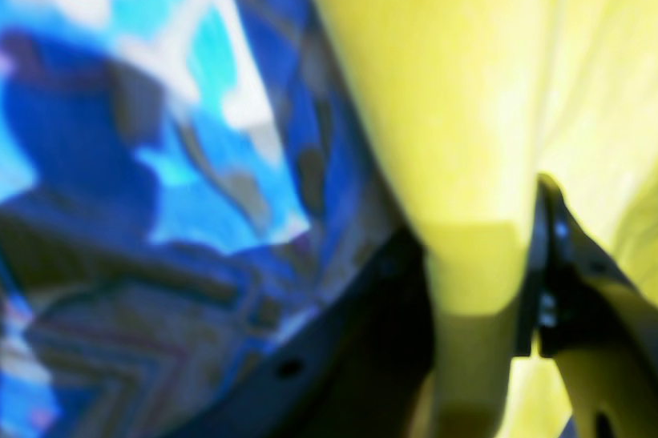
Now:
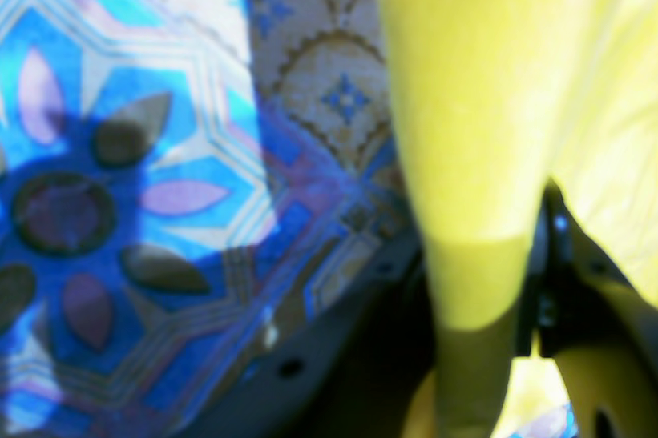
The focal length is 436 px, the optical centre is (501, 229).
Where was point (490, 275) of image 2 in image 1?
moved
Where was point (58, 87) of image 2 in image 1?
out of view
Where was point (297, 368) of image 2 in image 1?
on the gripper
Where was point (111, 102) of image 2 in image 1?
out of view
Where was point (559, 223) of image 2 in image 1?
on the gripper
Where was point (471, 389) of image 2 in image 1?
on the gripper
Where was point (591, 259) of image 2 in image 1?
on the gripper
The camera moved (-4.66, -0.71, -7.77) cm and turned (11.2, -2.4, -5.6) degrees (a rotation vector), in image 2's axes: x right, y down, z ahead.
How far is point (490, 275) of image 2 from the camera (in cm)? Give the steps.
Same point in image 1: it moved, so can't triangulate
Depth by eye ≈ 9.0 cm
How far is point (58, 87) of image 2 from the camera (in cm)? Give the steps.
Same point in image 1: out of view, so can't triangulate
Depth by eye ≈ 8.3 cm
